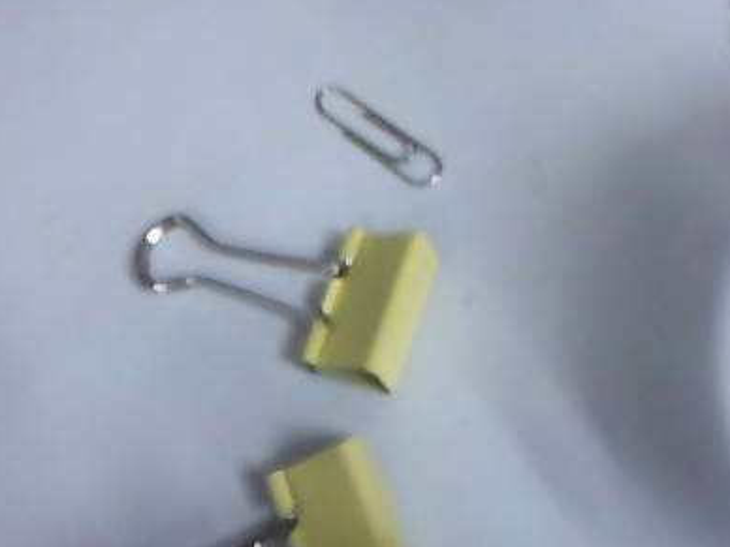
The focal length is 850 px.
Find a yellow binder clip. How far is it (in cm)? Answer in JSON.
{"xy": [382, 271], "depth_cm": 14.2}
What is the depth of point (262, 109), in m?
0.160
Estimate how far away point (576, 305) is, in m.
0.153
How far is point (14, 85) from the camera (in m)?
0.157
